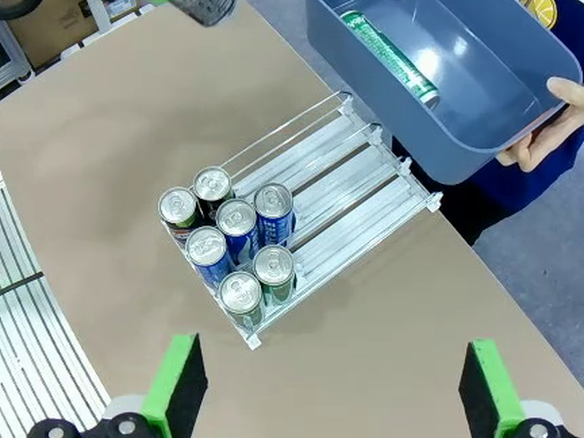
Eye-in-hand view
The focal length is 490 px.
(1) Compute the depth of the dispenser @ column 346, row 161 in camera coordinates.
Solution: It's about 80.8 centimetres away.
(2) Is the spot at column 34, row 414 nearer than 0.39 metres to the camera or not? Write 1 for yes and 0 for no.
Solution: 0
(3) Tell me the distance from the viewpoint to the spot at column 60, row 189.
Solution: I'd estimate 78.8 centimetres.
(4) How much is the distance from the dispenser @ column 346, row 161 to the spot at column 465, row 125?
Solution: I get 30.4 centimetres.
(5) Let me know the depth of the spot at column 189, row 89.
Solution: Maybe 86.3 centimetres.
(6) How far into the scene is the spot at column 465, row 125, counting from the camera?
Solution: Its depth is about 52.3 centimetres.
